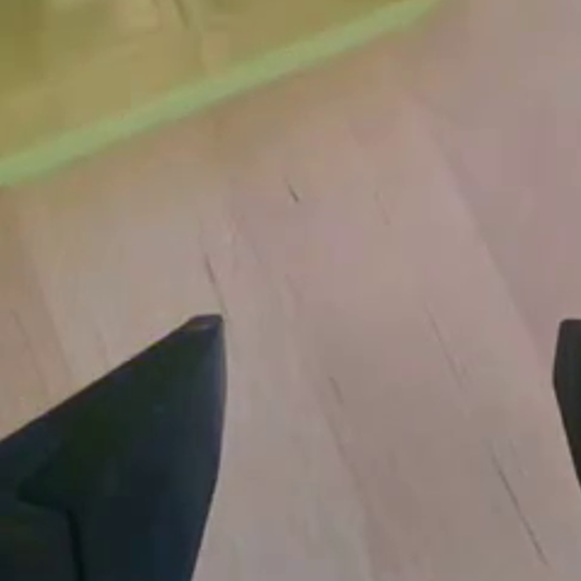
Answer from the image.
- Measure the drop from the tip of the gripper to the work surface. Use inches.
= 2.4
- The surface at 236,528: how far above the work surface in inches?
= 0.0
